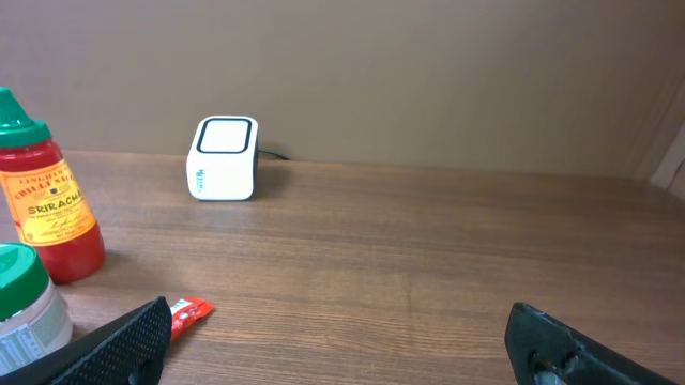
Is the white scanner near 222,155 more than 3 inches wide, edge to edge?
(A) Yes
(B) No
(A) Yes
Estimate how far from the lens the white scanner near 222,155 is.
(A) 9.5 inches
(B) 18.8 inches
(B) 18.8 inches
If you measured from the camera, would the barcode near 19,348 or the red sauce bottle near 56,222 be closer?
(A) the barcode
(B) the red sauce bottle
(A) the barcode
